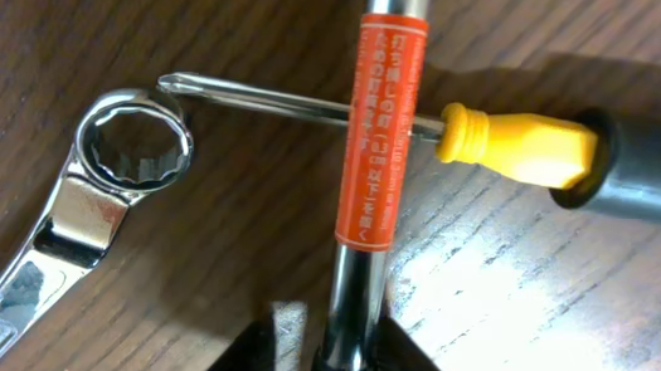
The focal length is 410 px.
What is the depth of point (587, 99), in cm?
7.6
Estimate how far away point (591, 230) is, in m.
0.086
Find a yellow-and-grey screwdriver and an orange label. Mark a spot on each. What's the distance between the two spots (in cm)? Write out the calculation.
Yellow-and-grey screwdriver: at (521, 147), depth: about 6.6 cm
Orange label: at (379, 127), depth: about 6.4 cm
Difference in the image plane: about 2.3 cm
Depth difference = 6.6 - 6.4 = 0.2 cm
Distance = sqrt(difference in the image plane^2 + depth difference^2) = sqrt(2.3^2 + 0.2^2) = 2.3 cm
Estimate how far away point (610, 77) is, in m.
0.074
